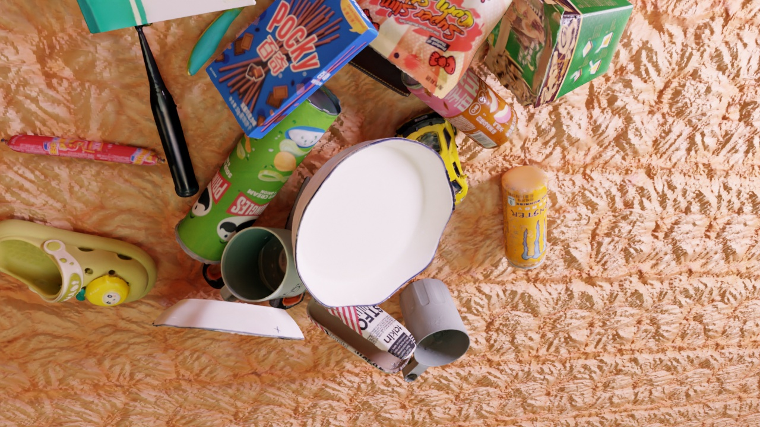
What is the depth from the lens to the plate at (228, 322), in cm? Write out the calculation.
Opposite edges: (154, 321), (304, 337)
Actual size across the line of sight ≈ 18.5 cm
Size in the image = √((304 - 154)² + (337 - 321)²) = 151 px
Focal length ≈ 540 px
Depth = focal length × actual size / size in the image = 540 × 18.5 / 151 = 66.2 cm
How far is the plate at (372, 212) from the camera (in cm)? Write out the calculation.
Opposite edges: (372, 141), (372, 305)
Actual size across the line of sight ≈ 18.4 cm
Size in the image = 305 - 141 = 164 px
Depth = focal length × actual size / size in the image = 540 × 18.4 / 164 = 60.6 cm
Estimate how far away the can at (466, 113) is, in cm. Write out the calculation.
Opposite edges: (402, 72), (497, 147)
Actual size across the line of sight ≈ 13.3 cm
Size in the image = √((497 - 402)² + (147 - 72)²) = 121 px
Depth = focal length × actual size / size in the image = 540 × 13.3 / 121 = 59.4 cm
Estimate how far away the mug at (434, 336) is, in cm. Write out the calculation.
Opposite edges: (414, 281), (414, 379)
Actual size across the line of sight ≈ 14.7 cm
Size in the image = 379 - 281 = 98 px
Depth = focal length × actual size / size in the image = 540 × 14.7 / 98 = 81.0 cm
